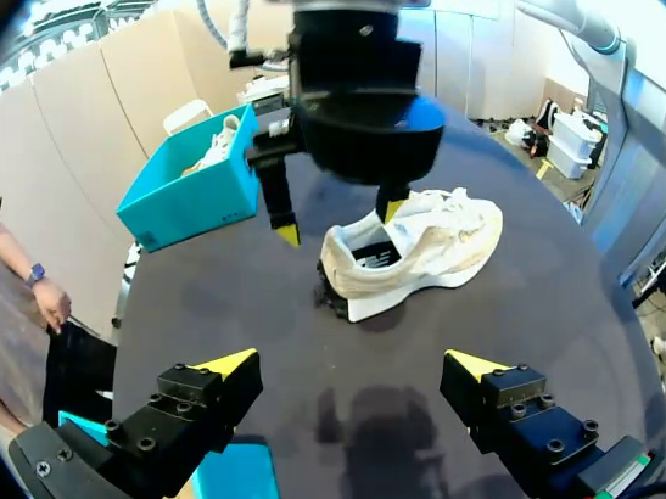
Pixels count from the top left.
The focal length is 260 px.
* **real distance the point at x=475, y=365 to the sneaker at x=423, y=252:** 205 mm
* **distance between the point at x=457, y=382 and the point at x=513, y=272:** 338 mm
* **further back: the sneaker at x=423, y=252 or the point at x=513, y=272:** the point at x=513, y=272
* **farther target (the point at x=295, y=235, the point at x=267, y=377):** the point at x=267, y=377
* **the point at x=470, y=158 to the point at x=352, y=278 depth separation:** 244 mm
* **camera-to-point at x=457, y=382 distance:** 78 mm
* **the point at x=267, y=377 / the point at x=352, y=278 distance:** 173 mm
